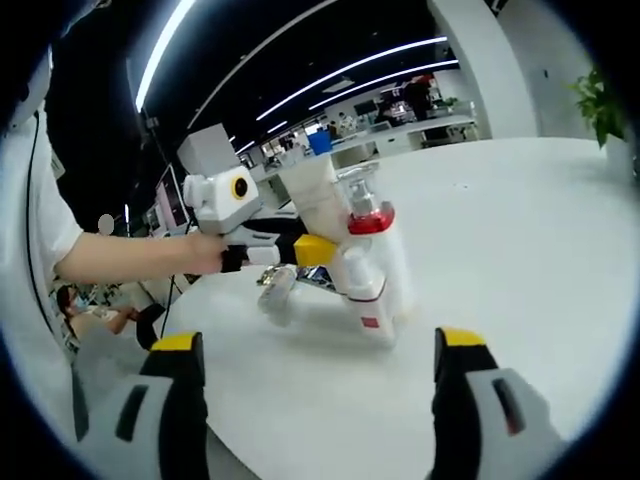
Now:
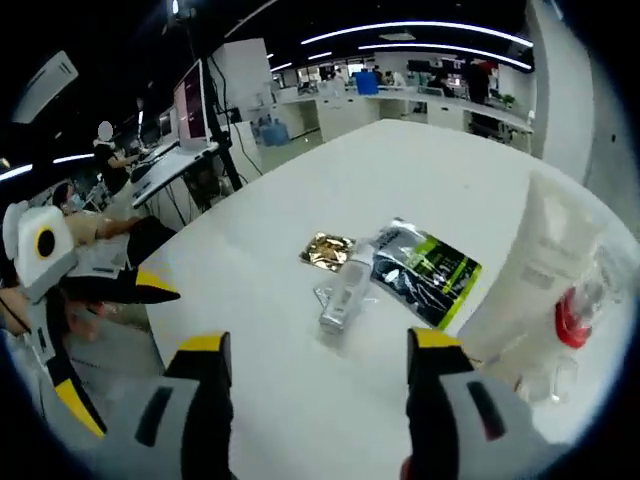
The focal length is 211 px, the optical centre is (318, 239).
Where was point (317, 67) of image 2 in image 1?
[277, 139]
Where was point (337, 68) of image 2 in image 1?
[296, 135]
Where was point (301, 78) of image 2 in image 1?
[266, 153]
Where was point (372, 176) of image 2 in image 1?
hidden
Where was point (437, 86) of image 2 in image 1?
[382, 120]
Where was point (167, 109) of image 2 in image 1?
[152, 206]
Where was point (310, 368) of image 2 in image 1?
[258, 338]
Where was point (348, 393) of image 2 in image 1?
[279, 346]
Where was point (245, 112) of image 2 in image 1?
hidden
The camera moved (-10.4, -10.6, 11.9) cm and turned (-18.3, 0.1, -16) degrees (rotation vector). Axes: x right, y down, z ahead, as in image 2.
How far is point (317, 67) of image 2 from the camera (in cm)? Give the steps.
In image 1: (277, 139)
Lens distortion: too large to triangulate
Estimated depth ≈ 399.1 cm
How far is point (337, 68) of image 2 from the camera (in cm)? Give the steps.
In image 1: (296, 135)
Lens distortion: too large to triangulate
Estimated depth ≈ 382.3 cm
